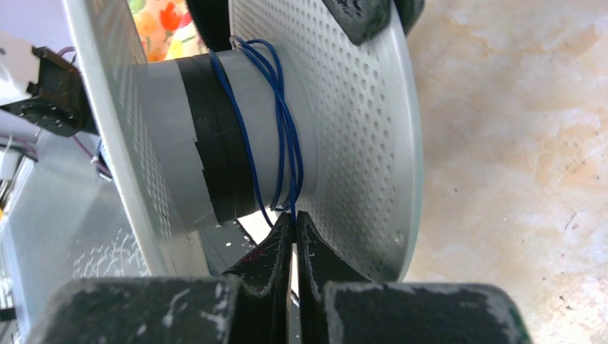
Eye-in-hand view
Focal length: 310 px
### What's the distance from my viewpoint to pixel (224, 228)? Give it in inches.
13.4 in

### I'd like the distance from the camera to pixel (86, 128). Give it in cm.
42.2 cm

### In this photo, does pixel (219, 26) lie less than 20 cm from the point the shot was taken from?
no

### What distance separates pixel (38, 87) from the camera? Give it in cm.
34.9 cm

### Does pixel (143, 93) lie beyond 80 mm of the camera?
yes

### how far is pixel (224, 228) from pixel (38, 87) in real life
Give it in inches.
10.5 in

